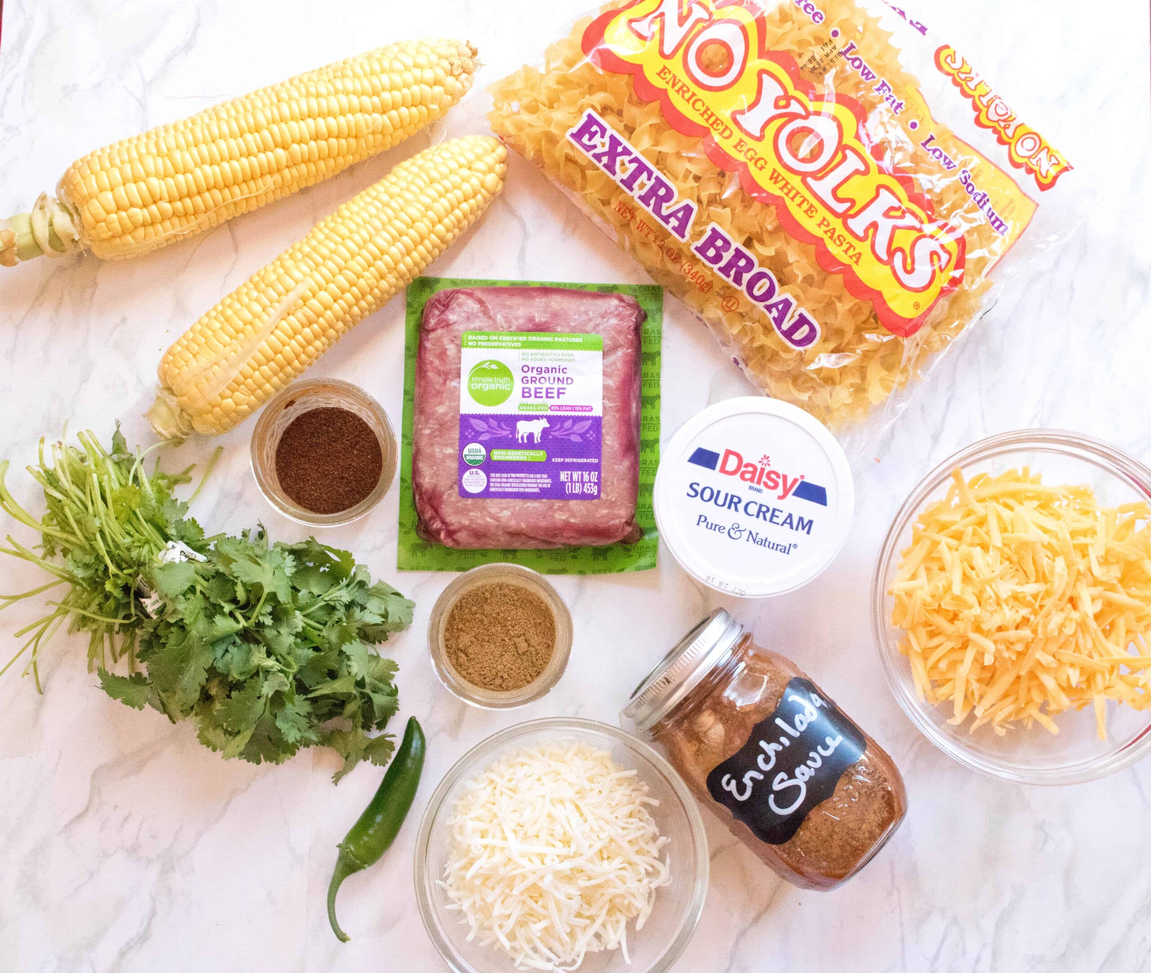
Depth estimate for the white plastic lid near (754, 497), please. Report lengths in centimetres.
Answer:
55.2 centimetres.
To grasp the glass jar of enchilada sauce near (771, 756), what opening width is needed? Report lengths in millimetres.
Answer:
74 millimetres.
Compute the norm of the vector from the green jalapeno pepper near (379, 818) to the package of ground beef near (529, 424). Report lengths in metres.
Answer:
0.215 metres.
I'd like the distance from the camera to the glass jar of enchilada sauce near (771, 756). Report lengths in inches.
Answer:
20.3 inches.
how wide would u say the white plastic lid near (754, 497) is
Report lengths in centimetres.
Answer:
9.8 centimetres.
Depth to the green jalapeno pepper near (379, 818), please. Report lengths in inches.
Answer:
22.7 inches.
